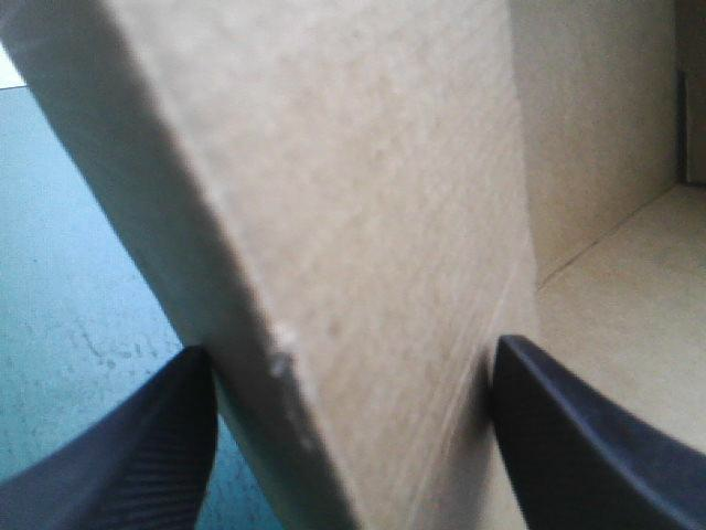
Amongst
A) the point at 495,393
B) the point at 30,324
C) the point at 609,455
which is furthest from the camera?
the point at 30,324

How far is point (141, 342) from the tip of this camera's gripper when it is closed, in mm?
318

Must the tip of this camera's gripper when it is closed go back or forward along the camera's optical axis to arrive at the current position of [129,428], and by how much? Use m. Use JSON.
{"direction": "back", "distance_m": 0.037}

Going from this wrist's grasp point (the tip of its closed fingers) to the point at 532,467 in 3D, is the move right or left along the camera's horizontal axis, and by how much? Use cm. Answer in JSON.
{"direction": "right", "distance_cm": 3.1}

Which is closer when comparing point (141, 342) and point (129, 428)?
point (129, 428)

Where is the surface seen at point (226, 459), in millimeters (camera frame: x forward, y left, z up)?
(364, 81, -147)

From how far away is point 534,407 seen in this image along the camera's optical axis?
0.096 metres

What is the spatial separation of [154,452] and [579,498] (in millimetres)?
64

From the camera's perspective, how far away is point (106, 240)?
0.433 metres

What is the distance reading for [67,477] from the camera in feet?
0.232

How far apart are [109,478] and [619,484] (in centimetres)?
6.4

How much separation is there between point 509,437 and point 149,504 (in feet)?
0.219

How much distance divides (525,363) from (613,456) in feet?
0.097

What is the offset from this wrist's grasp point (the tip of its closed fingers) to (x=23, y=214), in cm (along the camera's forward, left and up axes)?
(30.4, 25.1, 4.9)

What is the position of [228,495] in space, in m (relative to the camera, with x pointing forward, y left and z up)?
(0.353, 0.077, -0.166)

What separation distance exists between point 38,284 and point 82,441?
1.207 ft

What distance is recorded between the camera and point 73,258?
1.368 ft

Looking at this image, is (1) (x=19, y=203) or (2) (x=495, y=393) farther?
(1) (x=19, y=203)

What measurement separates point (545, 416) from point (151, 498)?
0.064 m

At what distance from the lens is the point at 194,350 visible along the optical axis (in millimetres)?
111

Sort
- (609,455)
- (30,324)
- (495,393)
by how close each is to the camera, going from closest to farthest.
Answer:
(609,455), (495,393), (30,324)

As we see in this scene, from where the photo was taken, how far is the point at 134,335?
1.306ft

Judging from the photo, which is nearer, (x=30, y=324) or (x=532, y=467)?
(x=532, y=467)

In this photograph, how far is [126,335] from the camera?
39.6cm

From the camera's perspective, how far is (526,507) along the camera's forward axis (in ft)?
0.335

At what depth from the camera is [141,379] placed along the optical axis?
0.382 metres

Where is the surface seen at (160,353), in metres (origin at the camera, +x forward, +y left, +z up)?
(0.396, 0.136, -0.084)
